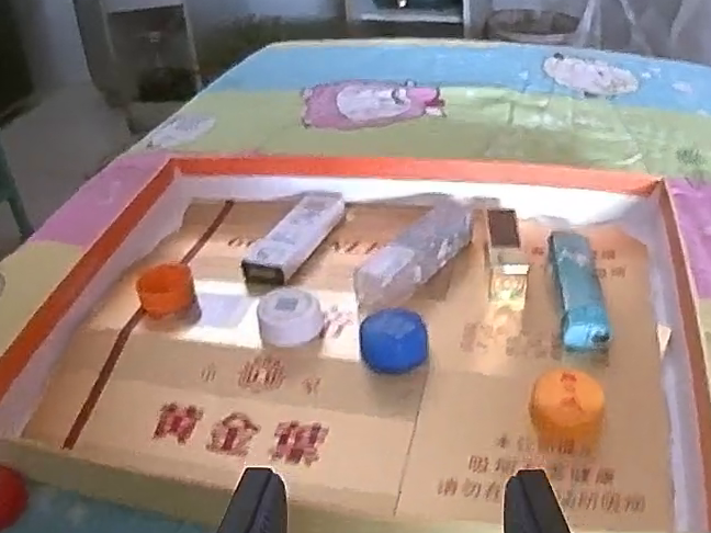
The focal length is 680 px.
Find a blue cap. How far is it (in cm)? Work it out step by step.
Pixel: (394, 342)
Edges: (358, 341), (428, 341)
Size in pixels = 428 - 358 = 70 px
Actual size ≈ 2.9 cm
Depth = focal length * actual size / size in pixels = 680 * 2.9 / 70 = 28.2 cm
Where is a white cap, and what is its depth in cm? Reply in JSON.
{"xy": [290, 318], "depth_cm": 29.5}
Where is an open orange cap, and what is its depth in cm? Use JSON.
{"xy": [167, 291], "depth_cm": 32.3}
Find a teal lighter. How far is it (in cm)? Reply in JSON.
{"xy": [575, 293], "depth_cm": 30.4}
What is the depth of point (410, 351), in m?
0.282
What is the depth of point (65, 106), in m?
2.402
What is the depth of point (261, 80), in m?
0.597
